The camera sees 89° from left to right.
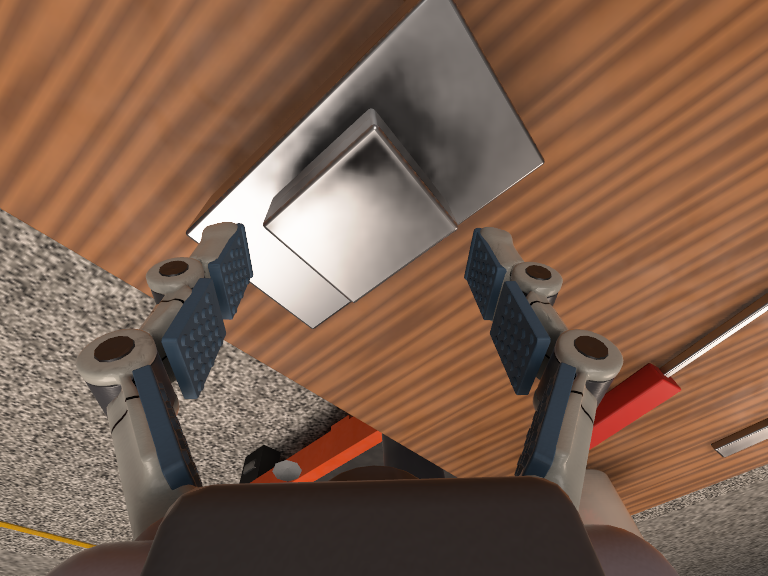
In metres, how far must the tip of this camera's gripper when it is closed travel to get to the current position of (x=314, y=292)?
0.076

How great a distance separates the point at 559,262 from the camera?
0.864 ft

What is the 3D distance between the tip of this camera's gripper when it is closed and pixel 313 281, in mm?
71

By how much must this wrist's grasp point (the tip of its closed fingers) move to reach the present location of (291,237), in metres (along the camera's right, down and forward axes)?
(-0.029, -0.012, 0.018)

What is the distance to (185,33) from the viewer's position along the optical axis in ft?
0.576

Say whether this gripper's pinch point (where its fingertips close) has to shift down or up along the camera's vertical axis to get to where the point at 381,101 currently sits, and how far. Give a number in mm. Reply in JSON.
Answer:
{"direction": "up", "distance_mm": 67}

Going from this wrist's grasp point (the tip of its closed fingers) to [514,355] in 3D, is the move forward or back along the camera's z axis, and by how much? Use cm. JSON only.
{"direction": "back", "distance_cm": 3.1}

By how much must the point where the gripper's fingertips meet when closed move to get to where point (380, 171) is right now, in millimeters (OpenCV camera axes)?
(7, -35, 4)

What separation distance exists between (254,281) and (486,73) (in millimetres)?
144

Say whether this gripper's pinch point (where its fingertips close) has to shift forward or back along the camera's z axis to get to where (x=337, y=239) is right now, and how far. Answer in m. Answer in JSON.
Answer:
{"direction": "forward", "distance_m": 0.020}

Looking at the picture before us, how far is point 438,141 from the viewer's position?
16.6 cm

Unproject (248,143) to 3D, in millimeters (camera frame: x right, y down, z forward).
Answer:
(-72, -76, 205)

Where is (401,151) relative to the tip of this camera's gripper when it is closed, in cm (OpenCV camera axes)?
(1.5, -4.4, 0.7)

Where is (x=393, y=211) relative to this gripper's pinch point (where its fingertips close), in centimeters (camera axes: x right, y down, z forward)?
(1.2, -2.2, 1.4)

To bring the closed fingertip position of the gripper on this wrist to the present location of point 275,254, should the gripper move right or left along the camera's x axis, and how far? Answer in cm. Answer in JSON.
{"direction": "left", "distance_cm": 4.6}

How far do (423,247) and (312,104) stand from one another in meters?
0.074

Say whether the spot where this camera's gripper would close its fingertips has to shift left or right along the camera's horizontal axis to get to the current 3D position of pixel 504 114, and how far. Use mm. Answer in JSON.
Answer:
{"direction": "right", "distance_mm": 58}

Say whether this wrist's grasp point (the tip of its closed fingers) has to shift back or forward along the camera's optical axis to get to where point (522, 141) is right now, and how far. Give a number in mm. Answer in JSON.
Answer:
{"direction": "forward", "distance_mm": 29}

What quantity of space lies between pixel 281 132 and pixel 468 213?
9.4 centimetres

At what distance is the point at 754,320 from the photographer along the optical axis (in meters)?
0.309
